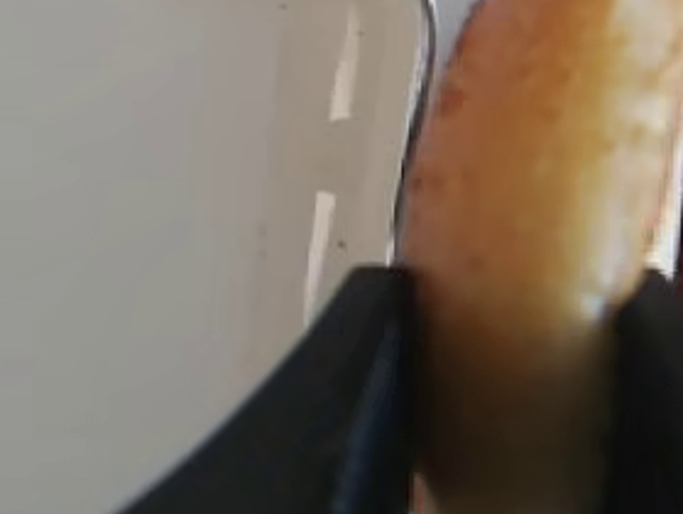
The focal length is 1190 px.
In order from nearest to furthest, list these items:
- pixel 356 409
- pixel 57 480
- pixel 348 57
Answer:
pixel 356 409, pixel 348 57, pixel 57 480

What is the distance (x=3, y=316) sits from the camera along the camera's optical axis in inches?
10.31

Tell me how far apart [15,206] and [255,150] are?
0.163 ft

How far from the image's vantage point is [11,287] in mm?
260

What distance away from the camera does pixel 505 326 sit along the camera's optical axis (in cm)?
10.9

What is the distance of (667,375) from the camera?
0.307ft

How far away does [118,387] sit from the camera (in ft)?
0.863

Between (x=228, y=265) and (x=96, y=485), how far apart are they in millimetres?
54

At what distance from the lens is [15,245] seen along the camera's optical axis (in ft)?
0.847

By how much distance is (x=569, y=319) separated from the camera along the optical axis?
4.20 inches

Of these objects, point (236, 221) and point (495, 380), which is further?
point (236, 221)

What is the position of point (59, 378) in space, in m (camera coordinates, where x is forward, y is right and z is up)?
(0.264, -0.057, -0.024)

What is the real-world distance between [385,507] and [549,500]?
0.067ft

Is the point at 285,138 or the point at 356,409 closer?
the point at 356,409

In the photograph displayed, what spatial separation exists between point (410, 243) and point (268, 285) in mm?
137

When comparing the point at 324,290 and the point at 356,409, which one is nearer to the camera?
the point at 356,409

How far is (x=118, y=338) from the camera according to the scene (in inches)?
10.26

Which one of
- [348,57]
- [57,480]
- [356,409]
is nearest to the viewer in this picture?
[356,409]

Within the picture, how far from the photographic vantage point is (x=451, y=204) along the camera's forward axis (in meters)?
0.114

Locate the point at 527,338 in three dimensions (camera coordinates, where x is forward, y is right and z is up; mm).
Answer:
(108, 17, -7)

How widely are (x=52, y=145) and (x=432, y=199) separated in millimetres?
152

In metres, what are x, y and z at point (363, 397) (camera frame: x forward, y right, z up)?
(0.094, 0.002, -0.011)

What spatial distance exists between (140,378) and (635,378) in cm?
17.8
